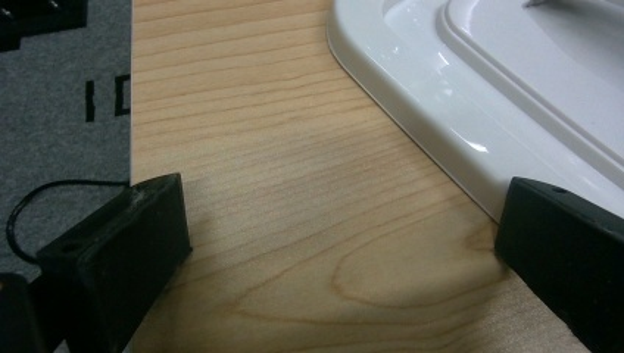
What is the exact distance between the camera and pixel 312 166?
4.30 inches

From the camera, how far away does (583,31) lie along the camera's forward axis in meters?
0.128

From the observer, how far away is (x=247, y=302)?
91 mm

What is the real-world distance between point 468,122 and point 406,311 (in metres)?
0.061

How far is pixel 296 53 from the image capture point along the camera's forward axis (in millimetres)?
131

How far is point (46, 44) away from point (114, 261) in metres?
1.201

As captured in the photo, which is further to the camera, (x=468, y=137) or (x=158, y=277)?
(x=468, y=137)

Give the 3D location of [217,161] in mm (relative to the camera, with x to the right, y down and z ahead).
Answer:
(-33, -5, 110)

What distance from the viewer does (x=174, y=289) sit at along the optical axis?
3.64 inches

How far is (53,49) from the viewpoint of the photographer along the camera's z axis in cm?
91.4

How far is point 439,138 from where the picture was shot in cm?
10.3

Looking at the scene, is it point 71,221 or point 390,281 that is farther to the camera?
point 71,221

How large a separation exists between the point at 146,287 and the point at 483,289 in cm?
8.9

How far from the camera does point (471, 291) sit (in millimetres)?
92

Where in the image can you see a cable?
(74, 183)

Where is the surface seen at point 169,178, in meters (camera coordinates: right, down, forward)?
(-0.035, 0.000, 0.078)

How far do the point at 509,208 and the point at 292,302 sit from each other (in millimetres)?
64

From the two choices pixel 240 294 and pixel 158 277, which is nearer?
pixel 158 277
